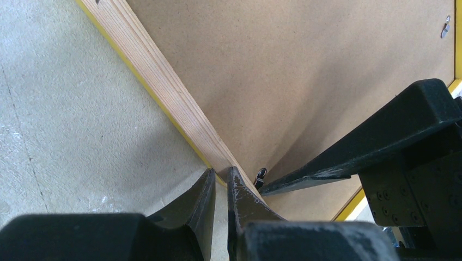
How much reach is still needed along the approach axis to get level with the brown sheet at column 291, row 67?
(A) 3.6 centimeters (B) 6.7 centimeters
(B)

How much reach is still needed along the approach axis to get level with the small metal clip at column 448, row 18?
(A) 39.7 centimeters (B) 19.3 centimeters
(B)

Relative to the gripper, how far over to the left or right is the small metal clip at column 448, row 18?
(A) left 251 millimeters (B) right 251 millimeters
(B)

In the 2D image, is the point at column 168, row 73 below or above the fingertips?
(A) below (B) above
(B)

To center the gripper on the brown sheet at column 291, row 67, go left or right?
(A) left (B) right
(B)

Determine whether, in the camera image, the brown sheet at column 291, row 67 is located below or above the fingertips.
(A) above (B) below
(A)

